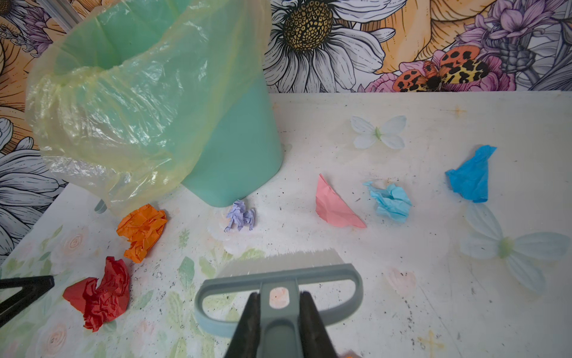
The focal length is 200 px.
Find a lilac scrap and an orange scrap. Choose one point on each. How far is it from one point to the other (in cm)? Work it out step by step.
Lilac scrap: at (241, 217), depth ≈ 35.1 cm
Orange scrap: at (141, 225), depth ≈ 39.5 cm
Offset in the image plane ≈ 20.6 cm
Depth offset = 39.5 − 35.1 = 4.4 cm
Straight-line distance = √(offset in the image plane² + depth offset²) = √(20.6² + 4.4²) = 21.1 cm
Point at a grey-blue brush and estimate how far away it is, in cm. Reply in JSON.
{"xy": [273, 277], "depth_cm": 9.7}
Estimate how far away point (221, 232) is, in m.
0.370
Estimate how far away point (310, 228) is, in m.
0.333
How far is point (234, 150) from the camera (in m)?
0.291
